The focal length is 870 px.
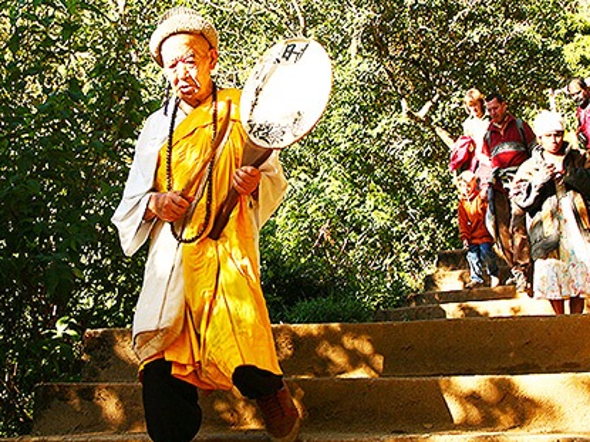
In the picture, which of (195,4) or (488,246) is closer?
(488,246)

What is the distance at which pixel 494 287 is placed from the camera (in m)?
8.95

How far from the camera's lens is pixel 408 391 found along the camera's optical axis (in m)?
4.08

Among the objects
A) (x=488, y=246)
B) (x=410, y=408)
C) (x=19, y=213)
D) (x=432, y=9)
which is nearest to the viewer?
(x=410, y=408)

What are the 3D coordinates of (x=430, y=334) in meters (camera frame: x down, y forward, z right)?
(0.61, 4.62, 0.72)

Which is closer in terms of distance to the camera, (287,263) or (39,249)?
(39,249)

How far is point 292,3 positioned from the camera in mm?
16560

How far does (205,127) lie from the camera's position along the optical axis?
12.4 feet

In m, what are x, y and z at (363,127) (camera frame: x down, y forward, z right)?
(-1.46, 13.55, 1.06)

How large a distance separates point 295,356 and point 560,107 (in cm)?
1518

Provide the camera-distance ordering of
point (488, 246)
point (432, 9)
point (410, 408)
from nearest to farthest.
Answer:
point (410, 408)
point (488, 246)
point (432, 9)

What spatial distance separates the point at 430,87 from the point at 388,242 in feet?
17.3

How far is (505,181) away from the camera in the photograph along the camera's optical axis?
7612 millimetres

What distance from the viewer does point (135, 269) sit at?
5.79 meters

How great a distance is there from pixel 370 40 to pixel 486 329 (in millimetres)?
12366

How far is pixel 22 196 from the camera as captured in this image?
4.90 meters

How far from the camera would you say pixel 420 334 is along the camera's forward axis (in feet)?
15.2

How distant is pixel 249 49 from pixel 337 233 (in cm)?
516

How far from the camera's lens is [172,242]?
3744mm

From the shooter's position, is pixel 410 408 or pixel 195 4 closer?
pixel 410 408

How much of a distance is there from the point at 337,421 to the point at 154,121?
5.41ft

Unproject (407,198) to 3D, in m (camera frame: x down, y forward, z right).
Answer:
(-0.36, 13.59, 1.76)

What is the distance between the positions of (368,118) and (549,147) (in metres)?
8.39
